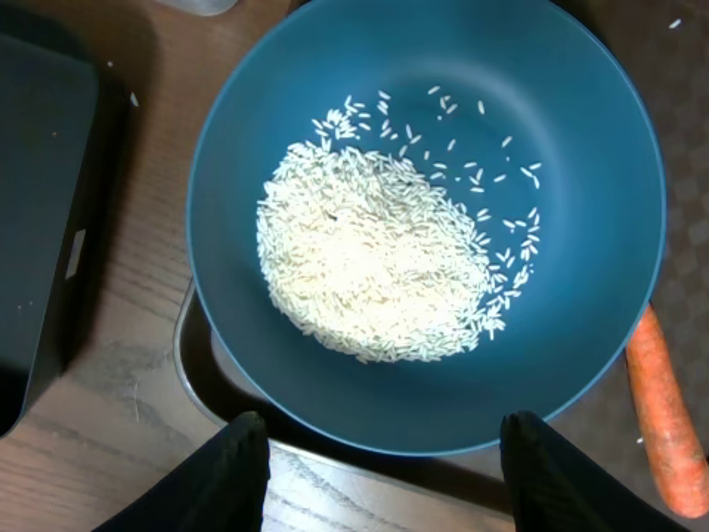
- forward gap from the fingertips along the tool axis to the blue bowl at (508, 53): 16.4 cm
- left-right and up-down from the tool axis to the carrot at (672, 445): right by 15.2 cm / down by 12.3 cm
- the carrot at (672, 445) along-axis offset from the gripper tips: 11.3 cm
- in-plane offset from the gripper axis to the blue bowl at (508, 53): right by 5.6 cm / up by 6.4 cm
